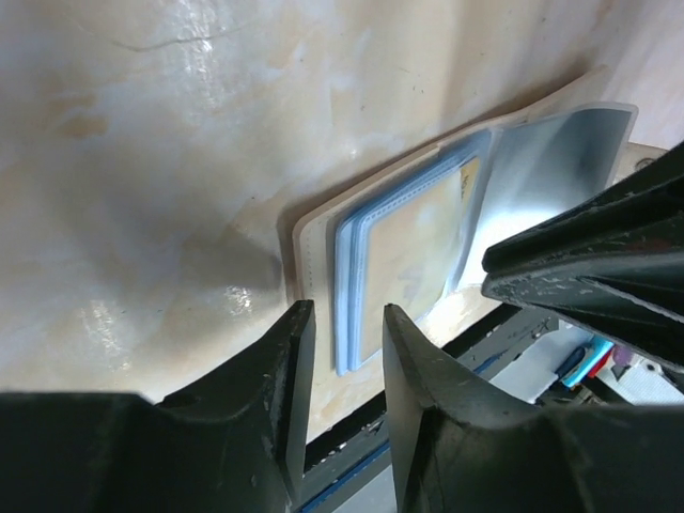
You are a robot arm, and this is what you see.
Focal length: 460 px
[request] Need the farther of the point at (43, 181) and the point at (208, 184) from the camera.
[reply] The point at (208, 184)
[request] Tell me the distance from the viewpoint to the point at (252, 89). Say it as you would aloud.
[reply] Four inches
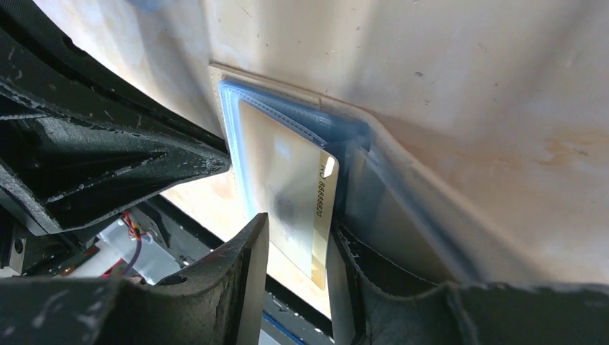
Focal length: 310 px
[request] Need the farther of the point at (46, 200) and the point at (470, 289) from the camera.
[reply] The point at (46, 200)
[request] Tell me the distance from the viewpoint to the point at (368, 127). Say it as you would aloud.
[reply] Four inches
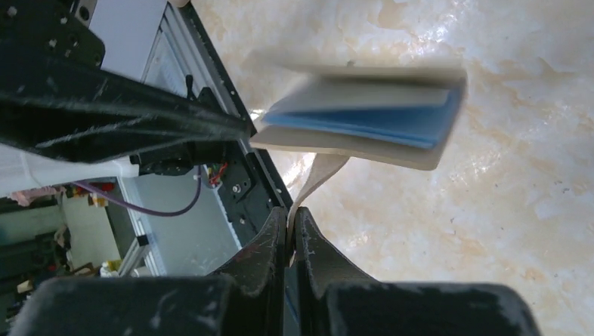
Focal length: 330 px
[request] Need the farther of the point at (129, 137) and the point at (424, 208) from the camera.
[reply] The point at (424, 208)
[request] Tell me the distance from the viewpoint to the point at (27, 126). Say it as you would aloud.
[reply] Five inches
